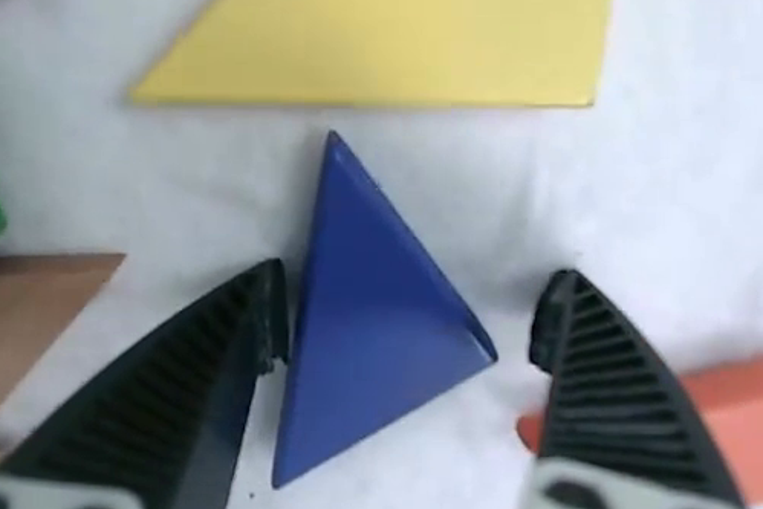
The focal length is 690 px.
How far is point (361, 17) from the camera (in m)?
0.100
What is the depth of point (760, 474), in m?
0.125
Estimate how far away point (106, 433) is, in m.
0.087
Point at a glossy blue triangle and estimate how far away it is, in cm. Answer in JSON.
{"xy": [387, 337], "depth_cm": 11.9}
